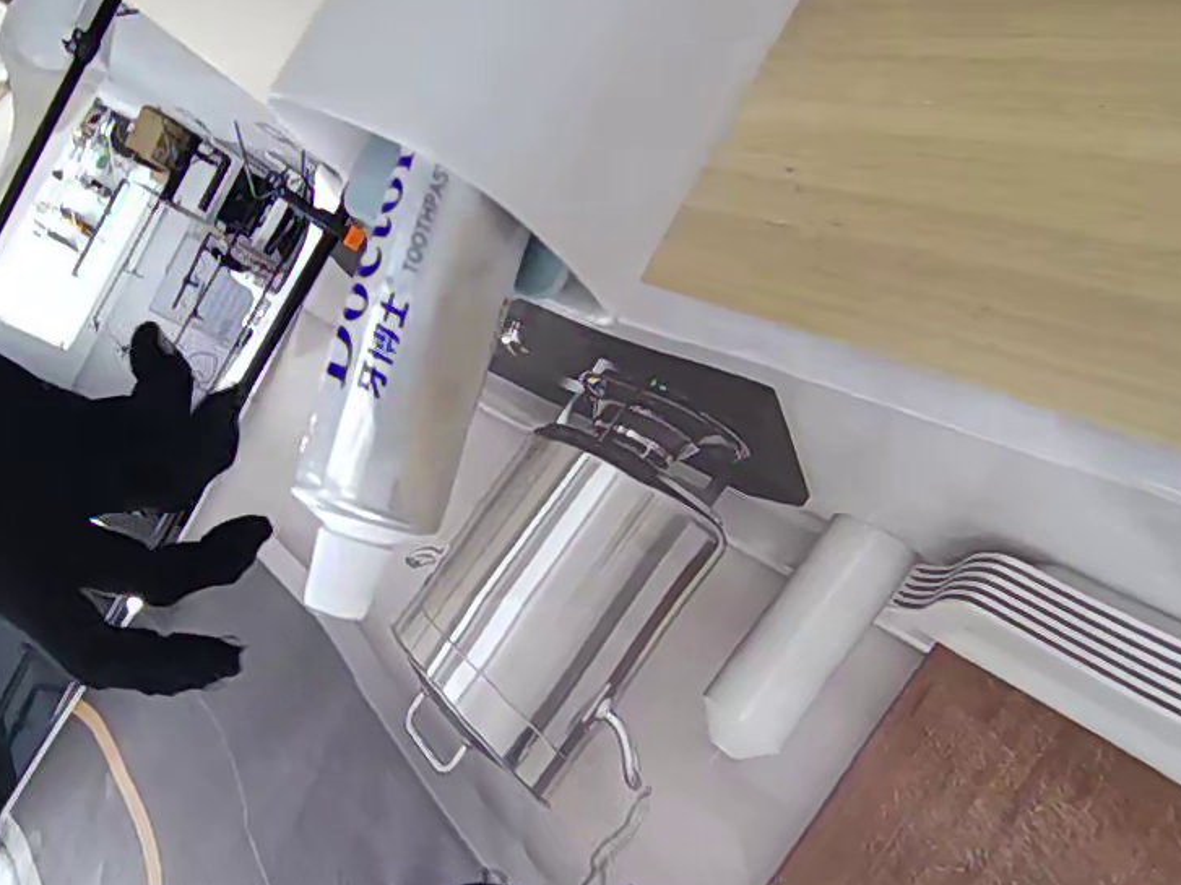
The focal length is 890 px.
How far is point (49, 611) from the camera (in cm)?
31.8
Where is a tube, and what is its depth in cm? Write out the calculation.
Location: (413, 346)
Opposite edges: (332, 614), (463, 182)
Apparent span = √((463 − 332)² + (614 − 182)²) = 451 px
Actual span ≈ 9.8 cm
Depth = focal length × actual span / apparent span = 890 × 9.8 / 451 = 19.3 cm
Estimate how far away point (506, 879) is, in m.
0.631
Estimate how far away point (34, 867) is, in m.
1.068
